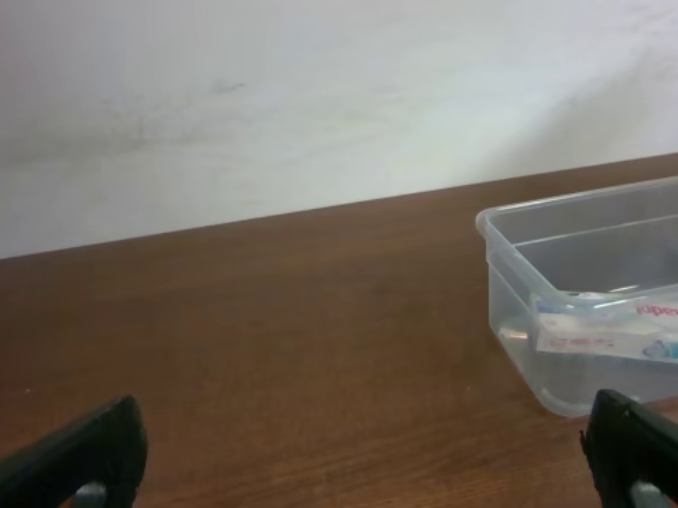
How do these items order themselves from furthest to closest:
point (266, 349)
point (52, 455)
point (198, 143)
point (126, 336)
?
1. point (198, 143)
2. point (126, 336)
3. point (266, 349)
4. point (52, 455)

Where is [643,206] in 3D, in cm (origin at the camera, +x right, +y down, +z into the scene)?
(24.7, -3.8, 35.4)

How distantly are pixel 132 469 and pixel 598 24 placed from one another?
688 millimetres

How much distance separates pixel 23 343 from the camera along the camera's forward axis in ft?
1.47

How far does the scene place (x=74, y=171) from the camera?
579 millimetres

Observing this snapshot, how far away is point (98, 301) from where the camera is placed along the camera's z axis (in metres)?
0.50

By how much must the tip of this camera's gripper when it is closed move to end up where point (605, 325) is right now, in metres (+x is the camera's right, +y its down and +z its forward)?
(0.138, 0.005, 0.142)

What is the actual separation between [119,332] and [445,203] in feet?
1.33

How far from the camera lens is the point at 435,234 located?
528 mm

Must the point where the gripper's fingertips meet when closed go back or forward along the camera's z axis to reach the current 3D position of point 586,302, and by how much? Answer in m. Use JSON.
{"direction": "forward", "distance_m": 0.136}

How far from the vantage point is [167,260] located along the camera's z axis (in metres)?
0.56

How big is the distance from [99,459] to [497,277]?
287 mm

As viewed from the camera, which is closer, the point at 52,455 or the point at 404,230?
the point at 52,455

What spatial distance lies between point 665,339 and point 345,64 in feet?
1.48

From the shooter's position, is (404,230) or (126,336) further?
(404,230)

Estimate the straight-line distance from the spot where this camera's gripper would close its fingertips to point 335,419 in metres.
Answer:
0.24

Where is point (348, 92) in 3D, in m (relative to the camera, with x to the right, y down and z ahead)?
(0.012, -0.201, 0.570)

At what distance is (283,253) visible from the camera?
0.54m

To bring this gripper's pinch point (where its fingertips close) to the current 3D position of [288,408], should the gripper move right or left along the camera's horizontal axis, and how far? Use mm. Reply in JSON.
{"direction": "left", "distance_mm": 41}

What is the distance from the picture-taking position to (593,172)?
0.63 metres

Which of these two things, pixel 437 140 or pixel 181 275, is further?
pixel 437 140

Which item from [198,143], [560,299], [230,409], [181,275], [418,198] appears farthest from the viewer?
[418,198]

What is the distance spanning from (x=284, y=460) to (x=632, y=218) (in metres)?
0.32

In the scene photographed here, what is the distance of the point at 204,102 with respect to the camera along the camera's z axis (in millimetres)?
558

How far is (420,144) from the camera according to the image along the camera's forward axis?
0.61 metres

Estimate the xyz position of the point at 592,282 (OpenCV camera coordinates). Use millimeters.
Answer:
(220, 25, 382)

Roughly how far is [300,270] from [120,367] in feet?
0.63
